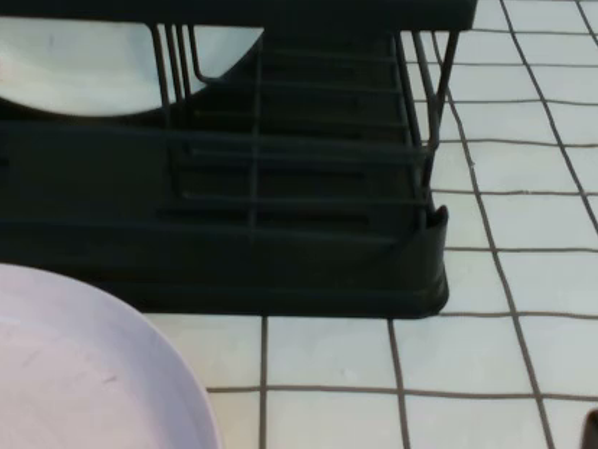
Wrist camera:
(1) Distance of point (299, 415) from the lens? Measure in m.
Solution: 0.322 m.
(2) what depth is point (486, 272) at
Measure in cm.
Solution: 38.5 cm.
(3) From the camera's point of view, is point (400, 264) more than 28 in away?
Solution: No.
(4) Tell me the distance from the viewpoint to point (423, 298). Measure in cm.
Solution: 35.6 cm.
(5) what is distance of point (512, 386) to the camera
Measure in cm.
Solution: 34.0 cm.
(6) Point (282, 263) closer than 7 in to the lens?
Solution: No.
